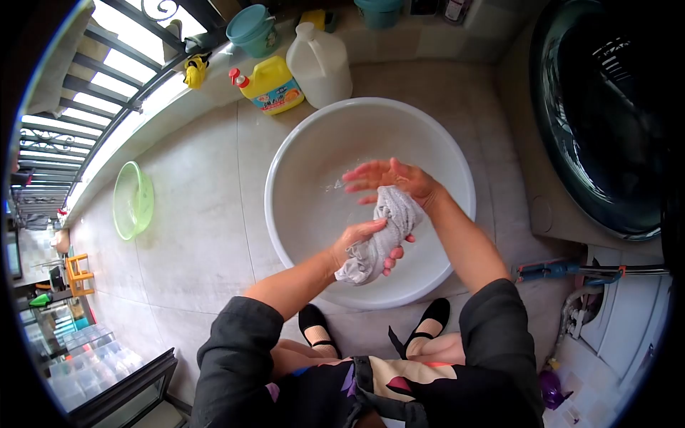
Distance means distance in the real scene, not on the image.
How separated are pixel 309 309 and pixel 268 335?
0.37 meters

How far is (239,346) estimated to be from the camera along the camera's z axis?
22.3cm

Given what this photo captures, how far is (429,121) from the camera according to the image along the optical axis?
0.40 m

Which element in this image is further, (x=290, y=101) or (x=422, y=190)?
(x=290, y=101)

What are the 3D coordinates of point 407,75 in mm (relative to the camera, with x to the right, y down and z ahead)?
(210, -477, 580)

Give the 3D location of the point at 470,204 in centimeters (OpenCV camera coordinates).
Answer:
(26.6, -3.5, 40.4)

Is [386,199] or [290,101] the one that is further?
[290,101]

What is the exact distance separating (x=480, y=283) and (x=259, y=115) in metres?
0.77

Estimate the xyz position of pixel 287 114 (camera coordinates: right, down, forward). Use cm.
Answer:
(-18.3, -35.1, 64.2)

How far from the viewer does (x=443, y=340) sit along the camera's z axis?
35.5 centimetres

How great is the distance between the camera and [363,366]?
0.26m

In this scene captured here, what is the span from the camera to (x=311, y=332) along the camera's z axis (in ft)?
1.97

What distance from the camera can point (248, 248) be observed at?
66.4cm

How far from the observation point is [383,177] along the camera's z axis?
1.147 ft

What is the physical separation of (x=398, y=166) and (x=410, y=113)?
20.5cm

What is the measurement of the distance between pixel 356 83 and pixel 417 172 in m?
0.49

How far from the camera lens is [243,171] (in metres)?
0.65

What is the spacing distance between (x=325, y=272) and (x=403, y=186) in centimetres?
18.5

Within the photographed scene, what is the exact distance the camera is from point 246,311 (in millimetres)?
270

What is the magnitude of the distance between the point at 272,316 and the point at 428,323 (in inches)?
18.39
